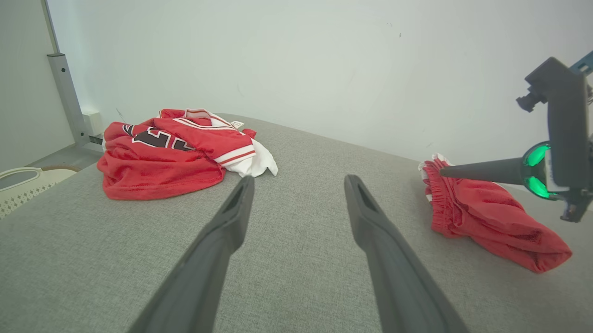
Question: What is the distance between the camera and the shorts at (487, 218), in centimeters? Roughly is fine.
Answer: Approx. 25 cm

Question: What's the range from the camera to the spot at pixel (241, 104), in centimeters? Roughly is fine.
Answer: Approx. 68 cm

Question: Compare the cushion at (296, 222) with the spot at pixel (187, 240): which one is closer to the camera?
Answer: The spot at pixel (187, 240)

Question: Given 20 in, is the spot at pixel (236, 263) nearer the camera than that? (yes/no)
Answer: Yes

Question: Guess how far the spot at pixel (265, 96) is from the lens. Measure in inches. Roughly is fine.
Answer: Approx. 26 in

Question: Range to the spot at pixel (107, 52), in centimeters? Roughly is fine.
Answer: Approx. 68 cm

